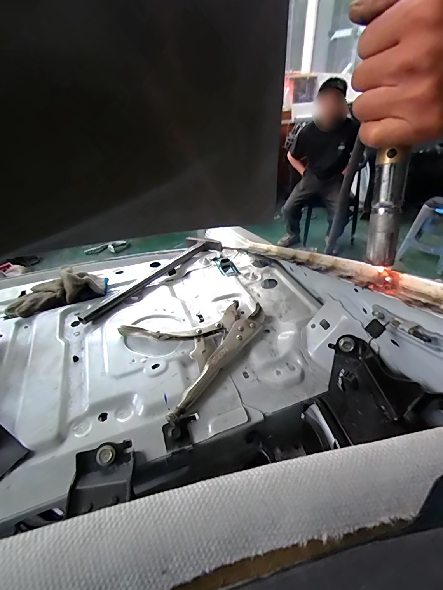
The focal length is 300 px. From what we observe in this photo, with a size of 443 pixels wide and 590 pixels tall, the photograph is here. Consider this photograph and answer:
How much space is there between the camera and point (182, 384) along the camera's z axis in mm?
380

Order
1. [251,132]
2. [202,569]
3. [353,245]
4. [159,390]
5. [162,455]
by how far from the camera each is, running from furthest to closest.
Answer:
[353,245] → [251,132] → [159,390] → [162,455] → [202,569]

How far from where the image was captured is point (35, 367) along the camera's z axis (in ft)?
1.400

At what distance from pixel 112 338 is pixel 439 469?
427mm

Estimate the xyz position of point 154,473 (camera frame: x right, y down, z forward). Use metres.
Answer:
(-0.080, 0.213, 0.352)

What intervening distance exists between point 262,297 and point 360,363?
191 mm

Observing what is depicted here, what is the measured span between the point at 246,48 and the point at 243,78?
3.0 cm

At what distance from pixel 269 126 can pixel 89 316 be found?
1.330ft

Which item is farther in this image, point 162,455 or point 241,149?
point 241,149

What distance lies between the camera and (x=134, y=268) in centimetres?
61.7

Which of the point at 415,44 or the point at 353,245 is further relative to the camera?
the point at 353,245

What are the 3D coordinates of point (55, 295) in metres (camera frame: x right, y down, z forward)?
(-0.296, 0.000, 0.527)

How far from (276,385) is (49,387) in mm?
296

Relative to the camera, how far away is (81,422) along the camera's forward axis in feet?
1.159

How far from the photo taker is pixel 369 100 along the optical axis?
0.225 m

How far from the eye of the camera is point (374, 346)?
36.7 centimetres

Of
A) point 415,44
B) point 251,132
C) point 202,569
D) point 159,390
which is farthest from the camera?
point 251,132

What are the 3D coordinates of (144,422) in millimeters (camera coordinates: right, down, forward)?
(-90, 150, 348)

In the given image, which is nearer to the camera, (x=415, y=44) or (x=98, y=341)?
(x=415, y=44)

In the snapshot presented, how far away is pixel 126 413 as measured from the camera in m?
0.359

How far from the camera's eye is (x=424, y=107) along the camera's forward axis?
0.649 feet

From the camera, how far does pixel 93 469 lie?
31.7 centimetres

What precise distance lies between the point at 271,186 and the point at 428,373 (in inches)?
14.30
